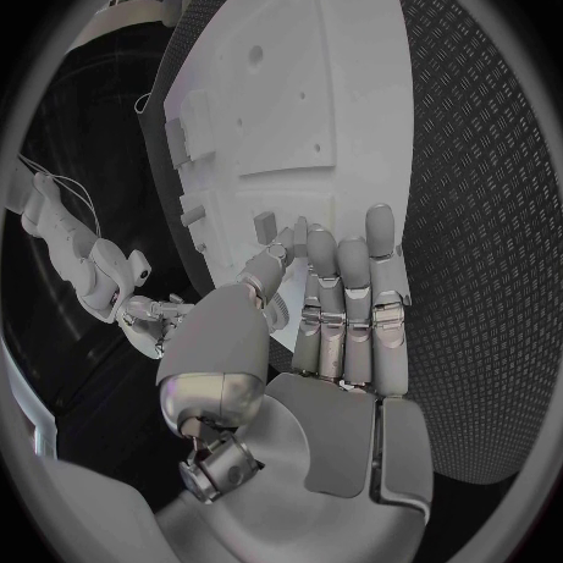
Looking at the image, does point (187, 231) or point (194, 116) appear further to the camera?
point (187, 231)

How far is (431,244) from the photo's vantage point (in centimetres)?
8.2

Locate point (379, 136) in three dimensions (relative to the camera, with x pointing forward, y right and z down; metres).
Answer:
(0.074, 0.057, -0.069)

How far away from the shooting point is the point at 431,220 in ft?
0.252

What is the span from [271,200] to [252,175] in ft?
0.121

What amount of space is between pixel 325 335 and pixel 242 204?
0.143 meters

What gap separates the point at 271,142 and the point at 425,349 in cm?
19.7

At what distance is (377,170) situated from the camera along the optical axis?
0.275 feet

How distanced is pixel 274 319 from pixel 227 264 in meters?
0.110

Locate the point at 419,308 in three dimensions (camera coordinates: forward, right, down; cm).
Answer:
(10.5, 11.0, 1.7)

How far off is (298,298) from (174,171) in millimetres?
351

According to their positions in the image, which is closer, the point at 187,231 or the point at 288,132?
the point at 288,132

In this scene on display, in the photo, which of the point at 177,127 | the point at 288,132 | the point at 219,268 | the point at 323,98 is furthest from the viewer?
the point at 219,268

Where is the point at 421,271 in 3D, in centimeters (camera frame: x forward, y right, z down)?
(9.4, 10.1, -0.6)

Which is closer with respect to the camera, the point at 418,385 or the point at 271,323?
the point at 418,385

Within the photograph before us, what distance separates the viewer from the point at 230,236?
0.240 meters

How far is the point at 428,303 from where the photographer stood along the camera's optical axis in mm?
98

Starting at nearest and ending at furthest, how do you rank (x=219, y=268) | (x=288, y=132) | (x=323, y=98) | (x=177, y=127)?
(x=323, y=98)
(x=288, y=132)
(x=177, y=127)
(x=219, y=268)

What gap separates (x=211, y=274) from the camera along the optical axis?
0.385 m

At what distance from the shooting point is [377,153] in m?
0.079

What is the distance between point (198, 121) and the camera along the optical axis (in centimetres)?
14.6

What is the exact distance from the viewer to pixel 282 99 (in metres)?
0.092

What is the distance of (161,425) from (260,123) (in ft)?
3.486
